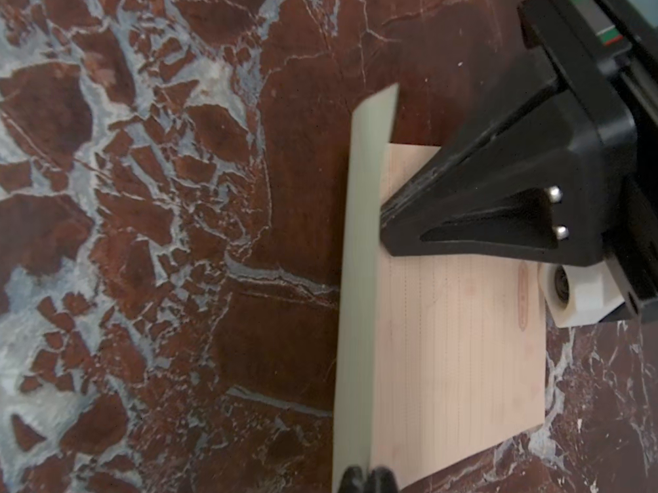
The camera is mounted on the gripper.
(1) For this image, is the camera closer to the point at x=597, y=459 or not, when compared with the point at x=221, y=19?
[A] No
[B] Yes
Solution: A
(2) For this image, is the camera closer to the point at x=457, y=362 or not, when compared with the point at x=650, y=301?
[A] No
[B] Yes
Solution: A
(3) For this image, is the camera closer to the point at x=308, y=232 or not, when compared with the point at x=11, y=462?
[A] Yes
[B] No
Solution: B
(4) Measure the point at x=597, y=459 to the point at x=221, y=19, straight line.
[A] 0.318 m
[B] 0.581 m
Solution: A
